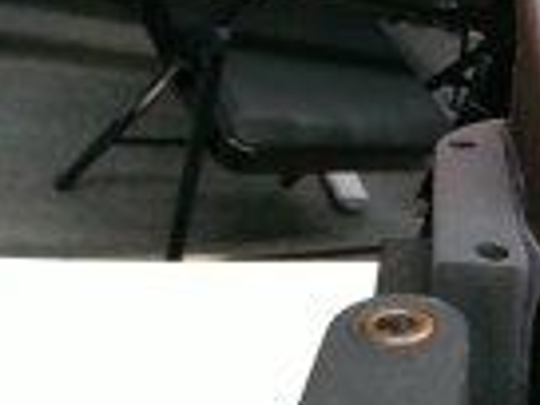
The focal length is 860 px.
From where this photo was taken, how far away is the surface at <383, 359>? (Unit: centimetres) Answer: approximately 7.1 centimetres
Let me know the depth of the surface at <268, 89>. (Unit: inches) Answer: approximately 45.5 inches
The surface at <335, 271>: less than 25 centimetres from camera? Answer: no
